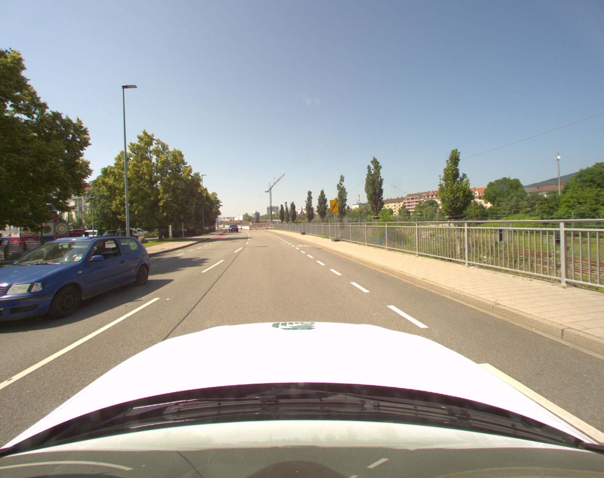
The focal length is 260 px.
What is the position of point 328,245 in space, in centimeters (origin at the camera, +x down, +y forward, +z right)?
(36, 1641, 158)

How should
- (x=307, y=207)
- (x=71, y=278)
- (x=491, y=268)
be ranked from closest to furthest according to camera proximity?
(x=71, y=278), (x=491, y=268), (x=307, y=207)

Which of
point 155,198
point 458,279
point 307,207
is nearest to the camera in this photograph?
point 458,279

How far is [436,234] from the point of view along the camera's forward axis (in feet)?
31.0

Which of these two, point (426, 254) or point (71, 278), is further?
point (426, 254)

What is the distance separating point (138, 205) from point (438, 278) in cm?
2736

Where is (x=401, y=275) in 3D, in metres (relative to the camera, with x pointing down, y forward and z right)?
(0.99, 7.52, 2.73)

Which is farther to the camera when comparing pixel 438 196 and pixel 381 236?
pixel 381 236

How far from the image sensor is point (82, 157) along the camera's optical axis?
34.8 feet

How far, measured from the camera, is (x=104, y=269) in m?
5.54

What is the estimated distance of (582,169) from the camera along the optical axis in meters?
76.6

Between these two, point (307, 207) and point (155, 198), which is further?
point (307, 207)

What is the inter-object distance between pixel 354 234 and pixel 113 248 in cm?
1347

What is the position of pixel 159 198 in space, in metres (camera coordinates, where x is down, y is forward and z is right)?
(-3.89, 25.16, -14.01)

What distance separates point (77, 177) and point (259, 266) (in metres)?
8.93

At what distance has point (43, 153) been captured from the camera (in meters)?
8.94

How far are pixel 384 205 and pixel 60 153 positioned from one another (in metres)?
16.1

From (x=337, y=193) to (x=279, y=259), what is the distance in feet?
46.5

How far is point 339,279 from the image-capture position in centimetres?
715

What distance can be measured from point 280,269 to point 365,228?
8035 millimetres

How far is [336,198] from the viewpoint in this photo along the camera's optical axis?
23.8m

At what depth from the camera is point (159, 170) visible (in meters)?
25.6

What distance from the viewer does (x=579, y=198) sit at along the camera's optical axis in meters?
75.2
